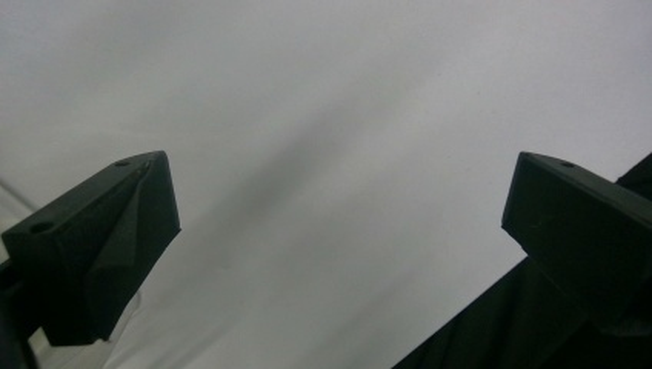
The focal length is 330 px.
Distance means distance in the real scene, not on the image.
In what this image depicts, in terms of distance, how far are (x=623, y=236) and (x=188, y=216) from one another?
0.147 meters

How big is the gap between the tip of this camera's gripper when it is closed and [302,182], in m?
0.053

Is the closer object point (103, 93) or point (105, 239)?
point (105, 239)

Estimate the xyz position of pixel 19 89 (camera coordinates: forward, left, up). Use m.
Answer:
(0.125, 0.116, 0.036)

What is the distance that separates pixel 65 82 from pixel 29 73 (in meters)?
0.011

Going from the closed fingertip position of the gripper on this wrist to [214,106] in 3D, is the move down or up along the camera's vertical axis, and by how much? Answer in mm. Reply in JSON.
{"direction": "up", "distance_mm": 29}

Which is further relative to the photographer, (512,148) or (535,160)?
(512,148)

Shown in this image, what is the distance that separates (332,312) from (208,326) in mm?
64

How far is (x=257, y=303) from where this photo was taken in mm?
169

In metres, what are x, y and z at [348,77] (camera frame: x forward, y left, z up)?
(0.151, -0.010, 0.049)

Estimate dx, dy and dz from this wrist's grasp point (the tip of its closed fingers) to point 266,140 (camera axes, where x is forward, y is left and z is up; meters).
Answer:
(0.042, 0.031, 0.015)

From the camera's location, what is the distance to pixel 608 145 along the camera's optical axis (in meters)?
0.193

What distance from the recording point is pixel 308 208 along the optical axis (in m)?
0.162

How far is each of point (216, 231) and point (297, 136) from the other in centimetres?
5.8

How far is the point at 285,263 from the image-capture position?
0.166m

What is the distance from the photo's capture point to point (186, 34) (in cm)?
13.3

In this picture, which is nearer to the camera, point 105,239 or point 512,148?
point 105,239

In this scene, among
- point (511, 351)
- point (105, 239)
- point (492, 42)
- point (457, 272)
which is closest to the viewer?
point (105, 239)

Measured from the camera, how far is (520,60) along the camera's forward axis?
16.7cm

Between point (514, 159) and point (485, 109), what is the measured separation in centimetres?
3.4

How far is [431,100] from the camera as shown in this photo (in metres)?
0.162

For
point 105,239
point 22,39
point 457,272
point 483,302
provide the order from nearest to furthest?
1. point 105,239
2. point 22,39
3. point 457,272
4. point 483,302

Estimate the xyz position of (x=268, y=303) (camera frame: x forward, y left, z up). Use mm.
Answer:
(170, 30, -61)

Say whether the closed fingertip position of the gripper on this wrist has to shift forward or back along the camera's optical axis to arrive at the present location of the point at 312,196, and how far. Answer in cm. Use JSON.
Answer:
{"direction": "forward", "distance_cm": 5.3}

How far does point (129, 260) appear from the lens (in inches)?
2.68

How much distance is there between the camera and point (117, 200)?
0.213ft
